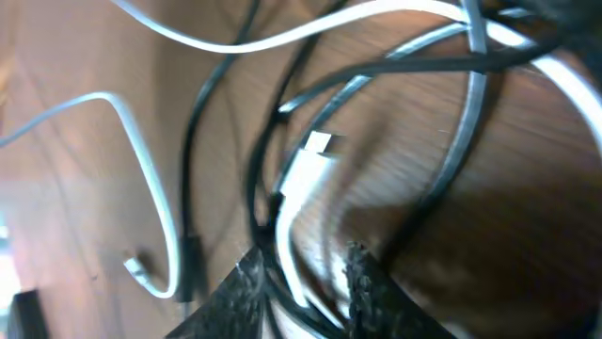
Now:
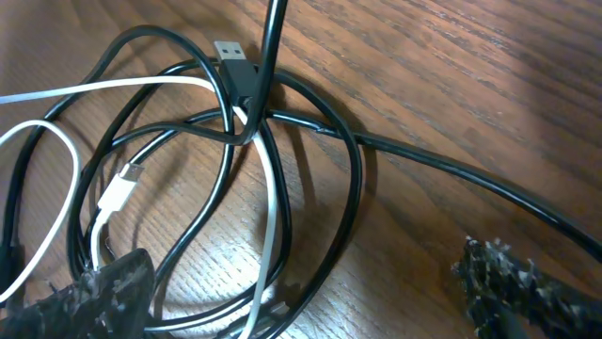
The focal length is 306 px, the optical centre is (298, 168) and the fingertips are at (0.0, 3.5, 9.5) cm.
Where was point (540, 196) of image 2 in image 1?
out of view
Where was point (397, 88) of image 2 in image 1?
out of view
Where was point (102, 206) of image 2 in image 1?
[286, 194]
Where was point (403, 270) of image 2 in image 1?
out of view
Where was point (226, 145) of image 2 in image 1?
[471, 77]
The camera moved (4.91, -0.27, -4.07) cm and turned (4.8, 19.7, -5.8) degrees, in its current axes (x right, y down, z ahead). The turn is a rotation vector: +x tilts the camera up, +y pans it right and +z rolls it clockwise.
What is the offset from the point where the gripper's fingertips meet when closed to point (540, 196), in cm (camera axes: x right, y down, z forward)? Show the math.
Same point in image 1: out of view, so can't triangulate
Depth by eye ≈ 10.4 cm
Right of the camera = (x - centre x) × depth / focal length = (540 - 298) × 10.4 / 306 = 8.2 cm
Down from the camera = (y - centre y) × depth / focal length = (196 - 168) × 10.4 / 306 = 1.0 cm
Offset = (right, down, depth) - fingertips = (8.2, 1.0, 10.4) - (0.0, 3.5, 9.5) = (8.2, -2.5, 0.9) cm
Would the fingertips close on that exact spot? no
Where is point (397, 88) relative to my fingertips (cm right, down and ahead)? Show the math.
Same point in image 1: out of view, so can't triangulate
Depth by eye ≈ 12.5 cm
Right of the camera = (x - centre x) × depth / focal length = (397 - 298) × 12.5 / 306 = 4.0 cm
Down from the camera = (y - centre y) × depth / focal length = (88 - 168) × 12.5 / 306 = -3.3 cm
Offset = (right, down, depth) - fingertips = (4.0, -3.3, 12.5) - (0.0, 3.5, 9.5) = (4.0, -6.8, 3.0) cm
Would the fingertips close on that exact spot? no
